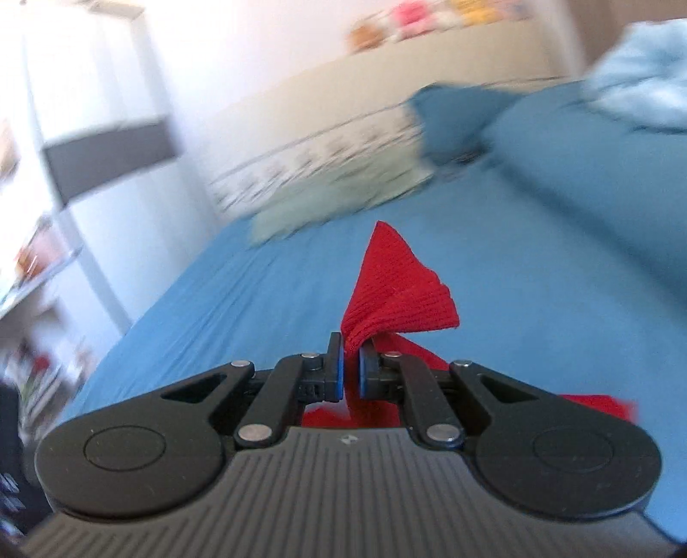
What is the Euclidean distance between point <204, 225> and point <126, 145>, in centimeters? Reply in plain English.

Somewhere around 63.8 cm.

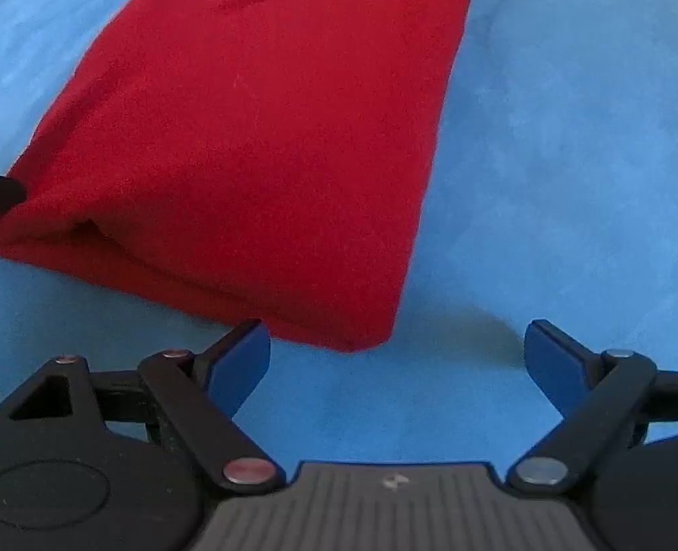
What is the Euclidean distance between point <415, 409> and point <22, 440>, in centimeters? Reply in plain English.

Somewhere around 11.9 cm.

